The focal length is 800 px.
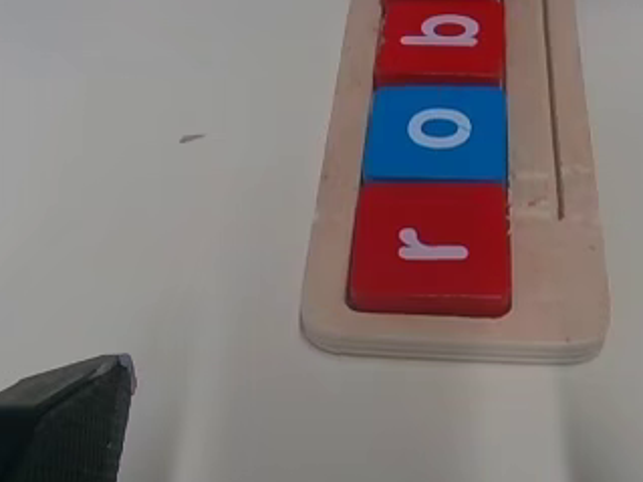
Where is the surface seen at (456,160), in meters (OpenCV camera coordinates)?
(0.030, -0.018, 0.177)

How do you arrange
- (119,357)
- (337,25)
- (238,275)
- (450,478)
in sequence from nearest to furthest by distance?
(119,357), (450,478), (238,275), (337,25)

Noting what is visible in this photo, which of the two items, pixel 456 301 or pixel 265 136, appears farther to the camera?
pixel 265 136

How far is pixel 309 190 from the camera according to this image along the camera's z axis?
0.650 ft

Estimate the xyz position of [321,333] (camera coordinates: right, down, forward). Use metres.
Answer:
(0.000, 0.019, 0.163)

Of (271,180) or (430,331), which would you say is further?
(271,180)

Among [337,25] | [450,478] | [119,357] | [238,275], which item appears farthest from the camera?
[337,25]

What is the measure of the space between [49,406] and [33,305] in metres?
0.111

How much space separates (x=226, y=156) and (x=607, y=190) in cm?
9.4

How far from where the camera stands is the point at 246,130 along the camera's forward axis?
0.212 metres

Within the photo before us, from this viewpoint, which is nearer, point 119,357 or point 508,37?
point 119,357

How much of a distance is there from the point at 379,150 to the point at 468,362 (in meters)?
0.052

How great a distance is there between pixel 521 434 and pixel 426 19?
0.370ft

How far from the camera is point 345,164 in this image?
0.191 metres

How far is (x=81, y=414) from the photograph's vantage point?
3.35 inches

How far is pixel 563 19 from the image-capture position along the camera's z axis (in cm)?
22.1

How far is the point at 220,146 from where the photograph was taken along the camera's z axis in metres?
0.209

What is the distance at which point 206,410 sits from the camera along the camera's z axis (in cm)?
16.0

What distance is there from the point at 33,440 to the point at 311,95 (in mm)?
160

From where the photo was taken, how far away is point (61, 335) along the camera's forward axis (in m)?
0.176

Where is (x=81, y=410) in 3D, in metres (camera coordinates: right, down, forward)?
(-0.026, 0.018, 0.085)

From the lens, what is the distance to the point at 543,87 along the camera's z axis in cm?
20.2
